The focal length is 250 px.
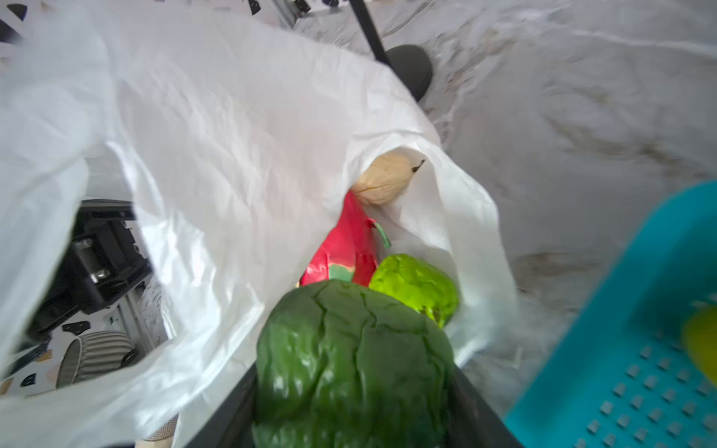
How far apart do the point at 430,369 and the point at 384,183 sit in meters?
0.197

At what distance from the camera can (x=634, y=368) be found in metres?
0.173

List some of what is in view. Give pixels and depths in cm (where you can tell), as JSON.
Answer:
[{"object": "yellow banana", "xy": [702, 348]}, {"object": "dark green bumpy fruit", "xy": [349, 348]}, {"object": "red dragon fruit", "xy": [345, 248], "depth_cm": 22.7}, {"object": "light green bumpy fruit", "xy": [415, 286], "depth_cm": 19.7}]

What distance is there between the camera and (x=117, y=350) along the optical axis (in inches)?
16.99

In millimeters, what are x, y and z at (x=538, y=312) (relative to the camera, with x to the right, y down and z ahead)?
(155, 71, 209)

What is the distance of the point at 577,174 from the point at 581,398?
171 mm

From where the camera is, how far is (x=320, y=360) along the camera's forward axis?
0.063 meters

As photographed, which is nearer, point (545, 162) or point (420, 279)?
point (420, 279)

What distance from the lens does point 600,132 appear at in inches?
9.03

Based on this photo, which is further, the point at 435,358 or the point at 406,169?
the point at 406,169

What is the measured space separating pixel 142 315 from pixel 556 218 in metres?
0.692

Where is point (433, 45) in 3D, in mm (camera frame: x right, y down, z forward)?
(115, -239, 362)

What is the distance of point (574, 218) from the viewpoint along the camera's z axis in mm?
218

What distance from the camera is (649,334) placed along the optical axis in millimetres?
175

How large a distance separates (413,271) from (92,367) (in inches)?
20.90

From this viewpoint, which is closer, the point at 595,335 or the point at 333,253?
the point at 595,335

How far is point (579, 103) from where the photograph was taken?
0.246 meters

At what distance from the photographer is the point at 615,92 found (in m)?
0.234
